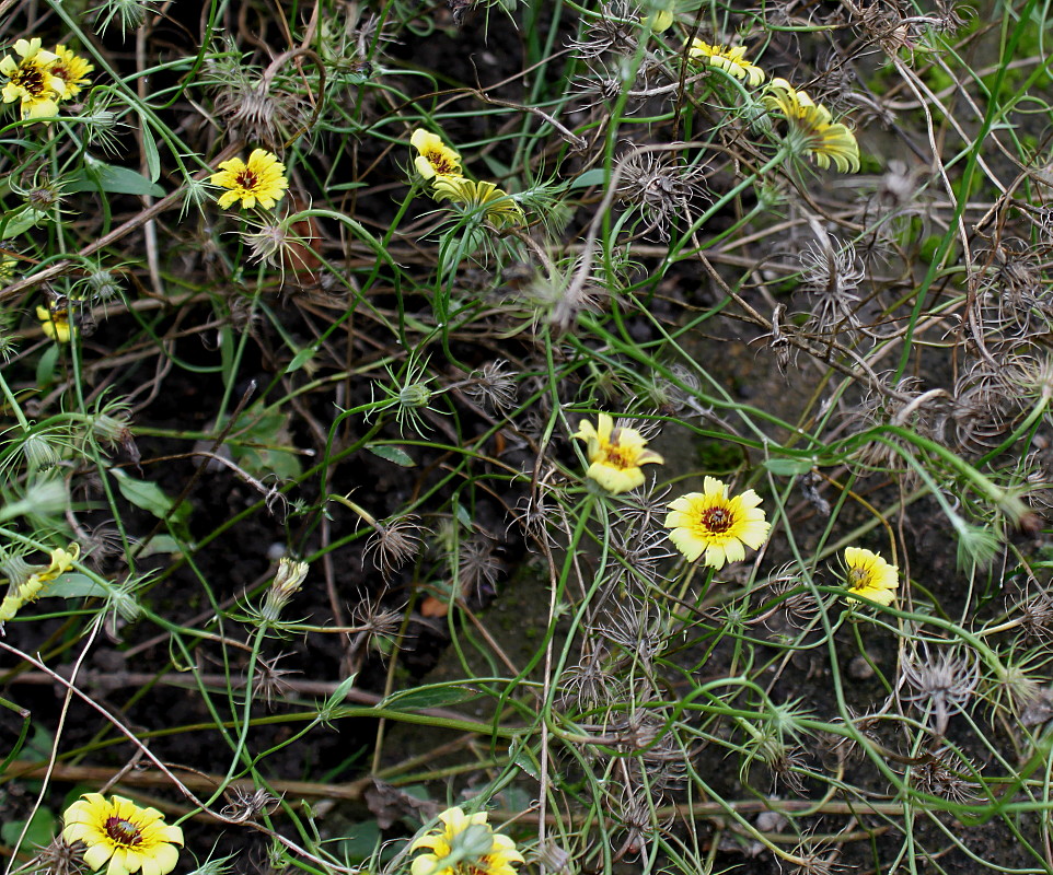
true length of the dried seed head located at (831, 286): 25 mm
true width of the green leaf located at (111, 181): 8 mm
